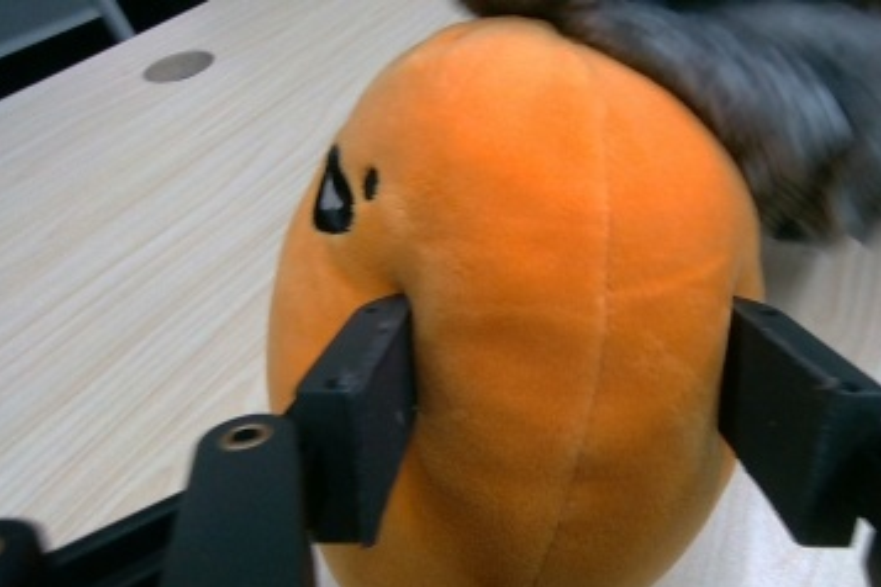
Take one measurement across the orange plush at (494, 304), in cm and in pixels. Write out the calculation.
True span ≈ 8.3 cm
Opposite edges: (272, 304), (729, 304)
Apparent span = 729 - 272 = 457 px
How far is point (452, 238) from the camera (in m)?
0.079
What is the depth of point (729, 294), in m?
0.087
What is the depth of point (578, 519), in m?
0.082
